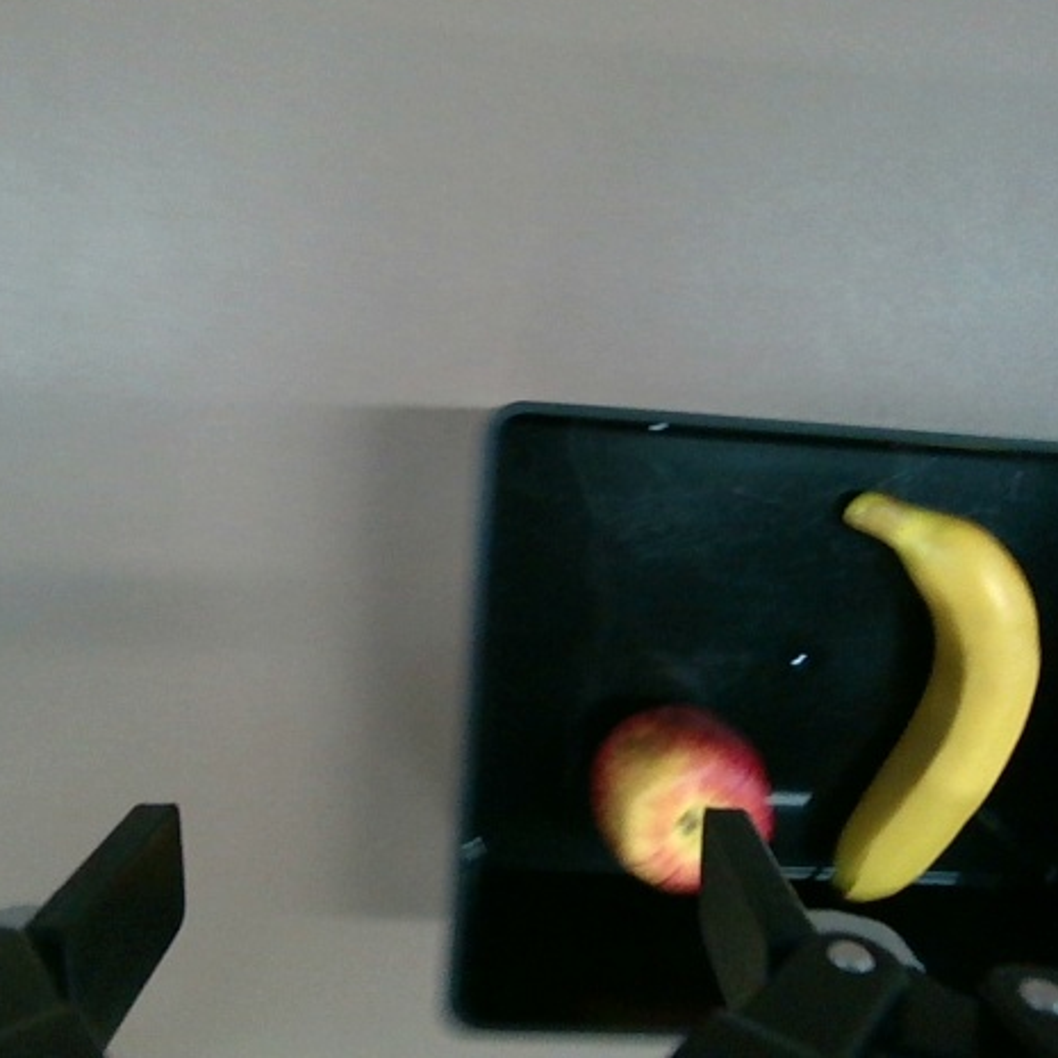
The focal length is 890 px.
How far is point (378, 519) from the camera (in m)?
0.39
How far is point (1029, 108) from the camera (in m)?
0.37
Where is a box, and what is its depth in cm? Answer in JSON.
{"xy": [672, 556], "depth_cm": 39.9}
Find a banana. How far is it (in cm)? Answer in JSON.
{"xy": [954, 674], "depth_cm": 38.5}
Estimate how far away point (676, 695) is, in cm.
41.3
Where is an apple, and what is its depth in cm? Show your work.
Position in the image: (660, 786)
Edges: (604, 843), (748, 743)
Size in the image = √((748 − 604)² + (843 − 743)²) = 175 px
Real size ≈ 7.4 cm
Depth = focal length × real size / size in the image = 890 × 7.4 / 175 = 37.6 cm
